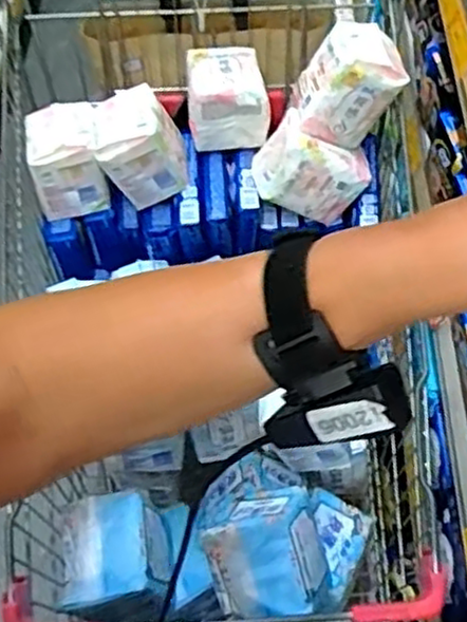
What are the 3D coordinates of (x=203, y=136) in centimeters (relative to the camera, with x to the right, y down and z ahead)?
(-3.9, -23.0, 95.4)

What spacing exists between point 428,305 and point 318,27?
0.793m

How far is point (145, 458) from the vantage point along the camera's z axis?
2.952ft

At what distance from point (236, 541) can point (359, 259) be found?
1.763ft

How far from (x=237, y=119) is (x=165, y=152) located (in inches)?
4.27

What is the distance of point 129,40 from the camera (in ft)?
3.285

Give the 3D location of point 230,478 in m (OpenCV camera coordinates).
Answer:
(-0.003, 0.199, 0.880)

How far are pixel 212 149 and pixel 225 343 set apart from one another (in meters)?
0.677

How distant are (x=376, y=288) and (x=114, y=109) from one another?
0.700 m

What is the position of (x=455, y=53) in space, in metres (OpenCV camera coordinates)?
(0.271, -0.315, 0.866)

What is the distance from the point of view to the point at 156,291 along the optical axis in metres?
0.348

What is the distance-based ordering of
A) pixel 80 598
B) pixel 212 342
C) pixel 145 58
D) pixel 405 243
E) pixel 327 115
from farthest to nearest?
pixel 145 58, pixel 327 115, pixel 80 598, pixel 212 342, pixel 405 243

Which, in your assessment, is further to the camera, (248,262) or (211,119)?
(211,119)

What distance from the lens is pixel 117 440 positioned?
1.244 feet

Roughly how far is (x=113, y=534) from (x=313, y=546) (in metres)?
0.223

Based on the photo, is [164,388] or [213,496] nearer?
[164,388]

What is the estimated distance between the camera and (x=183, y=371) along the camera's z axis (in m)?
0.340

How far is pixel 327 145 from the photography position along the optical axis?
904mm

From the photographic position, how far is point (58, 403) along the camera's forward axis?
355mm

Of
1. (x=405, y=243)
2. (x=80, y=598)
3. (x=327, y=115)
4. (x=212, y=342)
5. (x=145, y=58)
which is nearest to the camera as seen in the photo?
(x=405, y=243)

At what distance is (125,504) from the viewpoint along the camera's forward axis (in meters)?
0.853

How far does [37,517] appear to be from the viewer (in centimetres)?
75.0

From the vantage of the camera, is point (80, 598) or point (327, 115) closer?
point (80, 598)
